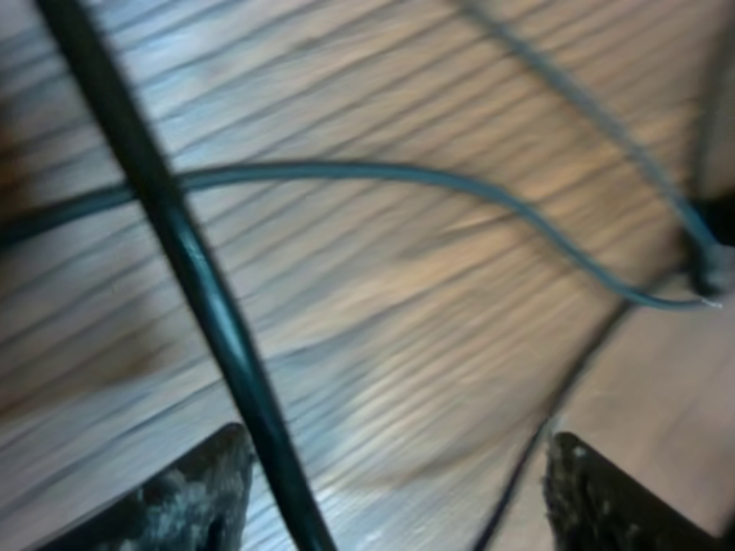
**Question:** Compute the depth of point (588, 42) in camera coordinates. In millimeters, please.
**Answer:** 157 mm from the camera.

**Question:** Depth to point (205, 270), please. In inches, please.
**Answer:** That's 4.3 in.

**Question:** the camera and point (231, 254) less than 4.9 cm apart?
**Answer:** No

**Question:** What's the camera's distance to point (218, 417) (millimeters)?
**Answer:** That's 119 mm.

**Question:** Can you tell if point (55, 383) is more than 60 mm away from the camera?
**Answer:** Yes

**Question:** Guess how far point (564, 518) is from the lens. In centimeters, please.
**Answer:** The depth is 8.3 cm.

